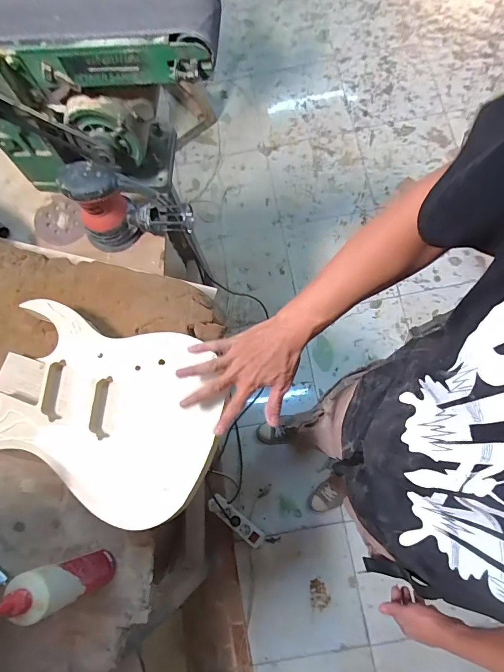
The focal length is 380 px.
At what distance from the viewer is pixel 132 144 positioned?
787mm

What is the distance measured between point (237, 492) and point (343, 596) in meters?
0.503

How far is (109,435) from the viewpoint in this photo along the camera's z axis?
1.832 ft

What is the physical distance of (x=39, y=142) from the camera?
2.640 feet

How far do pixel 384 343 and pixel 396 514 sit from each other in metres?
1.141

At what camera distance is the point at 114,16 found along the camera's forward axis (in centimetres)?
65.9

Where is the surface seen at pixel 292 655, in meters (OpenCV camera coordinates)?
(0.135, 1.066, 1.076)

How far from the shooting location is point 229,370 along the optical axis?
0.537 meters

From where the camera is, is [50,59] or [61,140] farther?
[61,140]

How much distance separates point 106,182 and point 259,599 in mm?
1256

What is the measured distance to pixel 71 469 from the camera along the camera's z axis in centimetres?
53.3

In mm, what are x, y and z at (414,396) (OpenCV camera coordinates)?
(173, 69, 387)

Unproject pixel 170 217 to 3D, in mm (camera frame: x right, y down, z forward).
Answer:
(-163, -225, 837)

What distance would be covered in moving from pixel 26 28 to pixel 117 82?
13.3cm

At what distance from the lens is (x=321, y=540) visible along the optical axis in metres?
1.204

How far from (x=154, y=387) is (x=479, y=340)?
0.449 meters

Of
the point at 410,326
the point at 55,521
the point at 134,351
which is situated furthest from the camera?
the point at 410,326

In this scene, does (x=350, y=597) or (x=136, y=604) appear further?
(x=350, y=597)

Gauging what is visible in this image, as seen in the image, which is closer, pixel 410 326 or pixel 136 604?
pixel 136 604

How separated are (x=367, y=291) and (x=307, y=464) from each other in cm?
100.6

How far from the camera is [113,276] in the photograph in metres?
0.706

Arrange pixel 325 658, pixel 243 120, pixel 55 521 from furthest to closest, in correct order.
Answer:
1. pixel 243 120
2. pixel 325 658
3. pixel 55 521

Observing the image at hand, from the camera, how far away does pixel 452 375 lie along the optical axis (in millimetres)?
275
